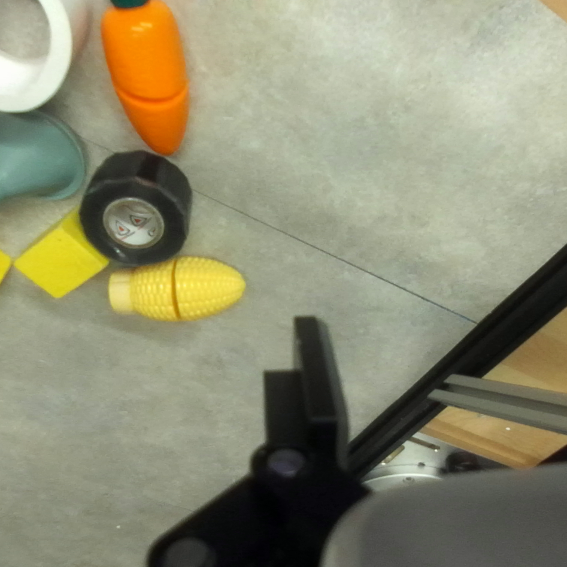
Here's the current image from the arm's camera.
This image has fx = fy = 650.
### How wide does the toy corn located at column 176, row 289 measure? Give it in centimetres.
3.6 centimetres.

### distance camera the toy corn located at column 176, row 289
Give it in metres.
0.362 metres.

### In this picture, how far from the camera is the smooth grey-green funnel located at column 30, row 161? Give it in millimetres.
321 millimetres.

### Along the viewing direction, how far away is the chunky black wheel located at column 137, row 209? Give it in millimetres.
329 millimetres.

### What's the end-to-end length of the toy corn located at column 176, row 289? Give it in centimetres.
7.8 centimetres.

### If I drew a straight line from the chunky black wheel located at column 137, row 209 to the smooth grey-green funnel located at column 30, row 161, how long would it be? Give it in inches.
2.2 inches.

